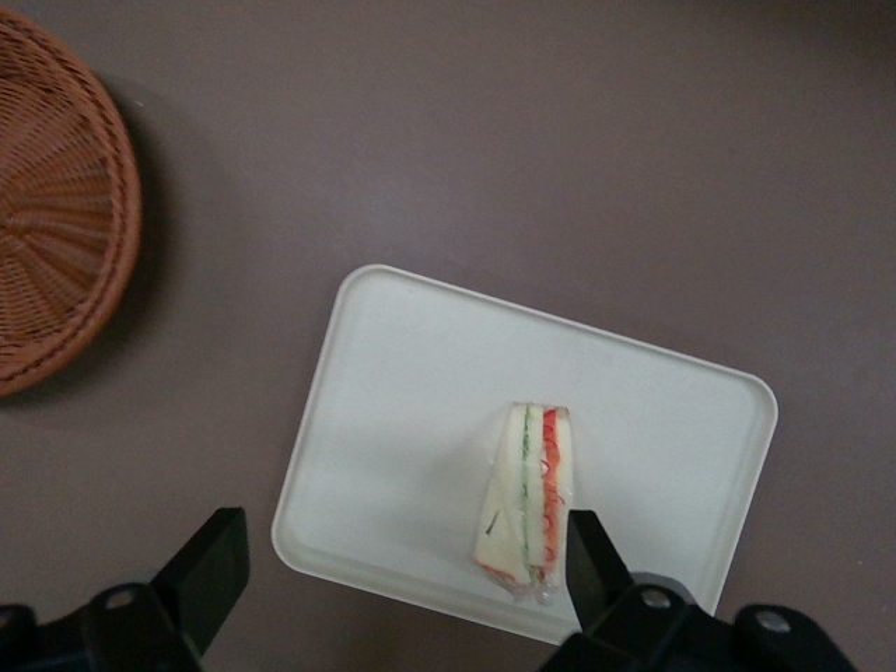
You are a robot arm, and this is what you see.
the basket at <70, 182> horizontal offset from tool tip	0.291 m to the left
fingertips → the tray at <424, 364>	0.292 m
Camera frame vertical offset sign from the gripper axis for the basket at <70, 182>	up
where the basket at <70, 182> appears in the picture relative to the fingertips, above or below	above
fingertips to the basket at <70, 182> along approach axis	0.296 m
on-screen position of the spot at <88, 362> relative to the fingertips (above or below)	above
